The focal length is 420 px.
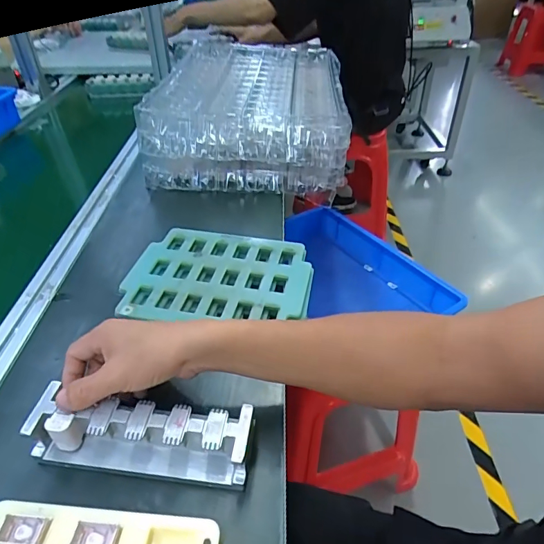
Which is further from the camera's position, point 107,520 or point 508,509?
point 508,509

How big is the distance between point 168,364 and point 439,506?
38.78 inches

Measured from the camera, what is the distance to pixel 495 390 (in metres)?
0.316

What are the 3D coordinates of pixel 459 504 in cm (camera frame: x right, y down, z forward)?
(45.9, 56.9, 102.6)

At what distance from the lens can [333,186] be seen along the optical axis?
2.472ft

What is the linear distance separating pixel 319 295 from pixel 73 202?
841 millimetres

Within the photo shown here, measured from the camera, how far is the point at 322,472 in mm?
915

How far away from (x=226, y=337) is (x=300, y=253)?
0.250 metres

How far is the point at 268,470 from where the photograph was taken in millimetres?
363

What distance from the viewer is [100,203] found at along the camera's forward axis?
0.721m

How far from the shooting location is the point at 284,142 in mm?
696

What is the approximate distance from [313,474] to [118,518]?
680 millimetres

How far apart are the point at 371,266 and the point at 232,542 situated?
0.718m

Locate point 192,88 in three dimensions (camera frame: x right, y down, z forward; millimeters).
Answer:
(-161, -369, 846)

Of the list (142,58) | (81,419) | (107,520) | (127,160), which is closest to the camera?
(107,520)

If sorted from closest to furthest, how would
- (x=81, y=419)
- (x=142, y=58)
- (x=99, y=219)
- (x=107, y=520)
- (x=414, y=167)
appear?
(x=107, y=520)
(x=81, y=419)
(x=99, y=219)
(x=142, y=58)
(x=414, y=167)

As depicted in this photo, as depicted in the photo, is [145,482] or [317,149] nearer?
[145,482]

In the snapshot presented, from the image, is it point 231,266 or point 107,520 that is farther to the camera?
point 231,266

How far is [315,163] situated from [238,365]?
1.440ft

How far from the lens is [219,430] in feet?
1.142

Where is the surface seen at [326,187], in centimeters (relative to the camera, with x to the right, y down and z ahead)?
(9.6, -14.9, 74.5)

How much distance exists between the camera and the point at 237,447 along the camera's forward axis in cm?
33.7

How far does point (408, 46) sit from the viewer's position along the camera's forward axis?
6.687ft
